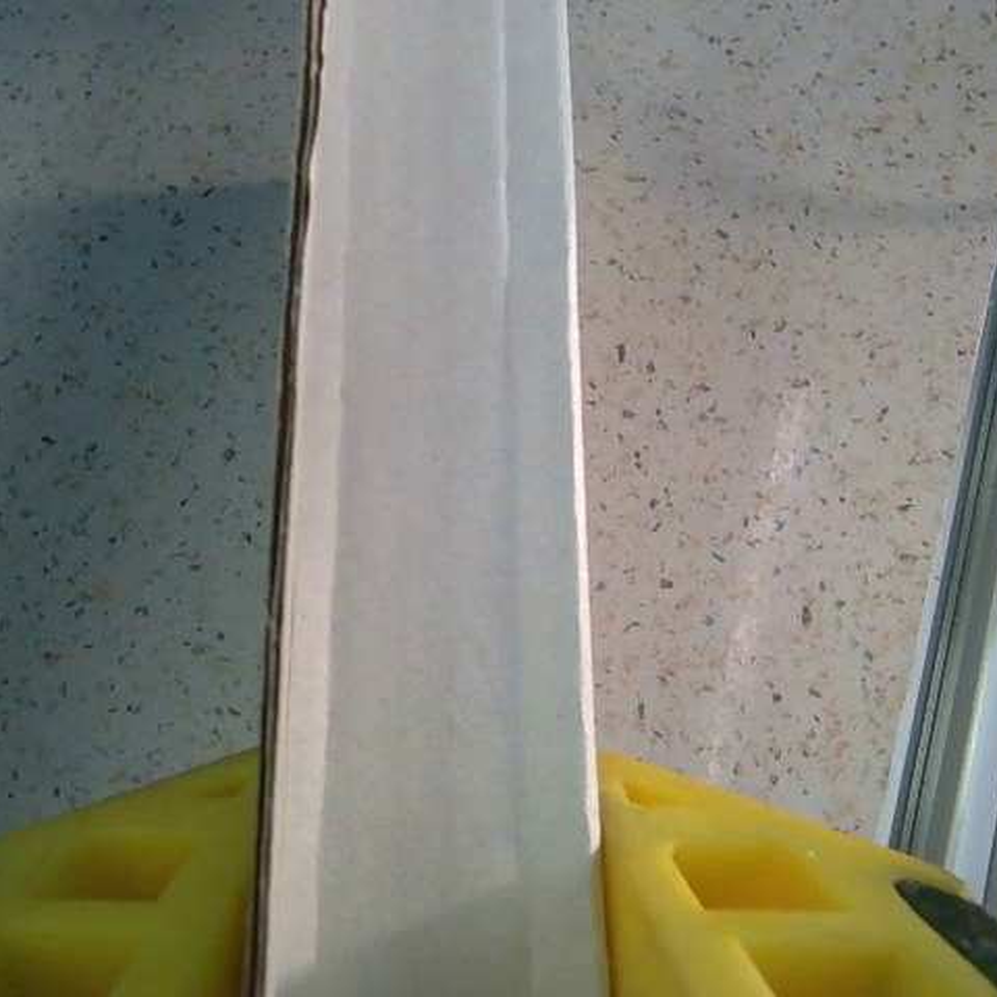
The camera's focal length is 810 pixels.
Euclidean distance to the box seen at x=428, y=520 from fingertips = 0.037 m.
